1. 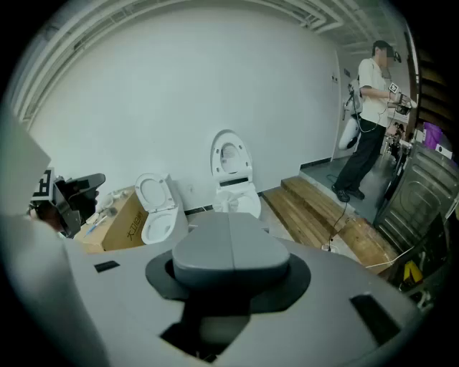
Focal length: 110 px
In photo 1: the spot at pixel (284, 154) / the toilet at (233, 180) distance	0.83 meters
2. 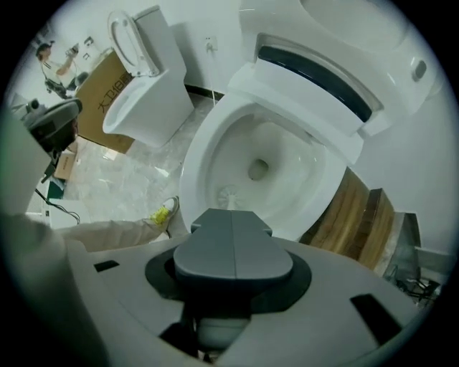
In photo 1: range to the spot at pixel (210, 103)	0.90 meters
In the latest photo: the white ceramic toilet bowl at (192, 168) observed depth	0.25 meters
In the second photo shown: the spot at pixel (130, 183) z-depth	0.73 meters
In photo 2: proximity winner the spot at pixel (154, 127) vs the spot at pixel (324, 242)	The spot at pixel (324, 242)
